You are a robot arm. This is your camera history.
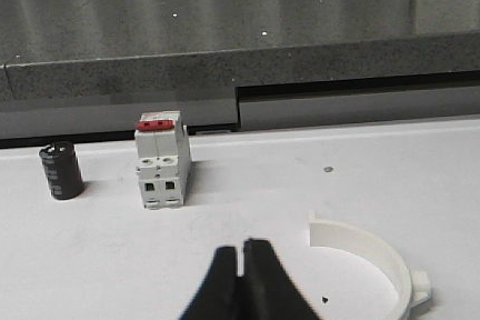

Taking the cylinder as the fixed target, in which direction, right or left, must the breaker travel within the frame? left
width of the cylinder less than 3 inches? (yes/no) Yes.
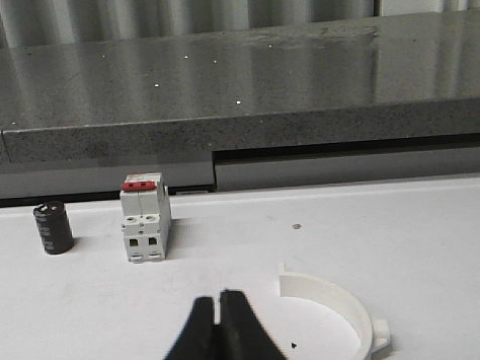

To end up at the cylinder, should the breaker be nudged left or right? left
